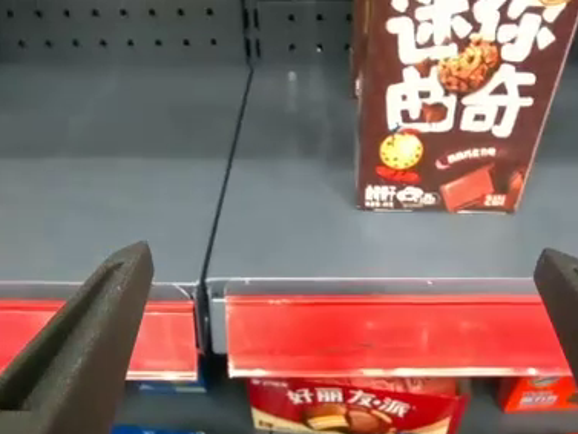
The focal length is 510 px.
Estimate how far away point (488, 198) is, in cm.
27.9
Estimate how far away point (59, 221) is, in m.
0.282
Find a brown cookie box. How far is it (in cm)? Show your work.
Pixel: (460, 100)
Edges: (359, 106), (549, 106)
Apparent span = 549 - 359 = 190 px
Real span ≈ 9.2 cm
Depth = focal length × real span / apparent span = 510 × 9.2 / 190 = 24.7 cm
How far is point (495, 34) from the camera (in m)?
0.223
